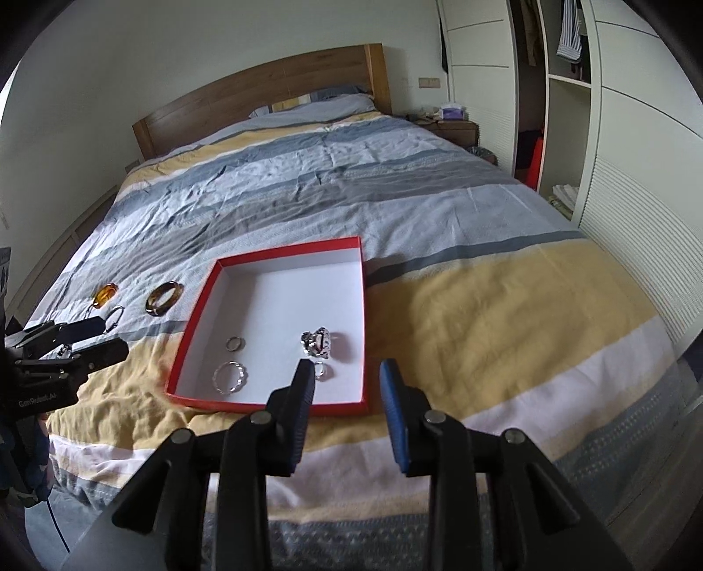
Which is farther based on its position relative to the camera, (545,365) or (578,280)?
(578,280)

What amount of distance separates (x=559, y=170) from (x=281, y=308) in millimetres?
1566

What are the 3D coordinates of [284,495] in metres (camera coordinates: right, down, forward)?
(-0.049, 0.157, 0.165)

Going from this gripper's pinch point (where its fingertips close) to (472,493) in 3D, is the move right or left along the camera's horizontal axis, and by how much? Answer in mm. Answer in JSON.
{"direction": "right", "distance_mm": 28}

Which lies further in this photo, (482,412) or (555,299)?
(555,299)

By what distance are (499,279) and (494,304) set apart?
4.2cm

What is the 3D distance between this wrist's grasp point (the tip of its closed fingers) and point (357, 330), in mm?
150

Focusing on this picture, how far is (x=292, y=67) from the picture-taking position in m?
1.250

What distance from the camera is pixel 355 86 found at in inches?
53.82

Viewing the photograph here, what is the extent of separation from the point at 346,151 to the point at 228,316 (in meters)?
0.659

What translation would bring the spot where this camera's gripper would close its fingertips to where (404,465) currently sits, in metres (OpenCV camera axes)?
(0.015, 0.013, -0.064)

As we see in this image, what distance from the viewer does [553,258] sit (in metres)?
0.287

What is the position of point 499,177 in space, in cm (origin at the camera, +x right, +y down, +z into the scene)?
(33.6, -26.2, 48.7)

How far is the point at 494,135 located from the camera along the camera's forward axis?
1.220m

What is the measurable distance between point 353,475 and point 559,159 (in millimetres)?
1610

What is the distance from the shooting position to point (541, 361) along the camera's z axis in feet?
0.664

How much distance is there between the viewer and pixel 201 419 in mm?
229

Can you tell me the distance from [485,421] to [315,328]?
19.5 centimetres

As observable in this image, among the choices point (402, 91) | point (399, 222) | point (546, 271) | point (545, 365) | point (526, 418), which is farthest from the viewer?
point (402, 91)

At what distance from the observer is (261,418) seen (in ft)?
0.247

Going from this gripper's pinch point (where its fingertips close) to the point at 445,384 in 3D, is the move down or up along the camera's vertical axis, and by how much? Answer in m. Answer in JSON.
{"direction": "down", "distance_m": 0.041}

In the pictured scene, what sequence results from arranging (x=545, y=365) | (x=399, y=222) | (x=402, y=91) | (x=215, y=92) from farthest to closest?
(x=402, y=91), (x=215, y=92), (x=399, y=222), (x=545, y=365)

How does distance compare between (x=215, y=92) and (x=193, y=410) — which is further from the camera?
(x=215, y=92)

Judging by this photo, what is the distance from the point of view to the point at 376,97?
143.6cm

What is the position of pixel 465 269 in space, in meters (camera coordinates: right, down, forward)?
(0.141, -0.031, 0.299)

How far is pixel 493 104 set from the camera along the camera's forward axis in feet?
3.597

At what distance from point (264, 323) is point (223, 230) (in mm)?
301
